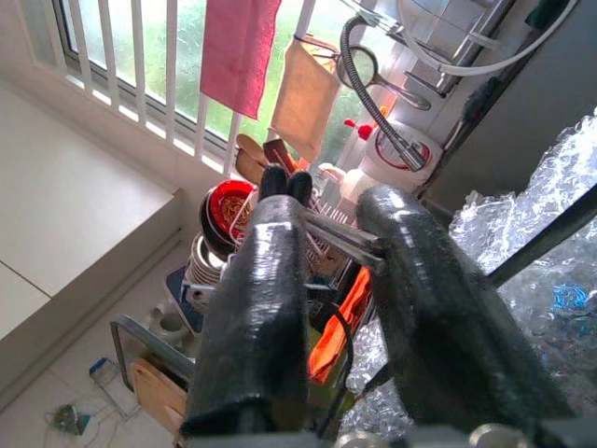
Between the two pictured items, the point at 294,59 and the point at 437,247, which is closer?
the point at 437,247

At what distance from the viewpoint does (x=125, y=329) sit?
604mm

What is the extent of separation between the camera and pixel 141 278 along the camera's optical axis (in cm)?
111.5

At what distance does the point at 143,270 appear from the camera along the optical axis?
1.107 metres

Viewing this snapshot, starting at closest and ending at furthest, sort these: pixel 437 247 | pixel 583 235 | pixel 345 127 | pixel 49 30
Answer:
1. pixel 437 247
2. pixel 583 235
3. pixel 345 127
4. pixel 49 30

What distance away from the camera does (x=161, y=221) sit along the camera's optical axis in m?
1.095

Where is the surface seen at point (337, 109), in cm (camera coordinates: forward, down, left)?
(82.6, -23.8, -9.0)

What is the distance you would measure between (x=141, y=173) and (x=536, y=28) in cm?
100.6

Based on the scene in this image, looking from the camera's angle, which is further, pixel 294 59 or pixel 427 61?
pixel 294 59

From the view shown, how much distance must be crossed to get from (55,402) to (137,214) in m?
0.492

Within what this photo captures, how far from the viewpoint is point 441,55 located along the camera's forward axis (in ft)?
1.883

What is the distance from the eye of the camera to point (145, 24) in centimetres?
91.5

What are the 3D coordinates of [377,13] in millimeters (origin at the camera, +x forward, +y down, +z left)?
(586, -320, -127)

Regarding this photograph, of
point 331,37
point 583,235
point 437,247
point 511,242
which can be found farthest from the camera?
point 331,37

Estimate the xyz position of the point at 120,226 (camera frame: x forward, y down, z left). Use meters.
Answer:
(0.996, 0.023, 0.465)

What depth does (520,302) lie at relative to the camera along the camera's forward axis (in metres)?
0.126

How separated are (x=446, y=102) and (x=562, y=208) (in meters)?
0.560

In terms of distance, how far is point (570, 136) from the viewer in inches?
6.60

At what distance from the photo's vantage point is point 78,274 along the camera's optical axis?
899mm

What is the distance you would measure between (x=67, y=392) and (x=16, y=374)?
118 mm

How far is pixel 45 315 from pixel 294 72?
2.558 feet

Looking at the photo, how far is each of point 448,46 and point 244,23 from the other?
0.377m

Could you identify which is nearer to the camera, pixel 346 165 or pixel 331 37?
pixel 331 37
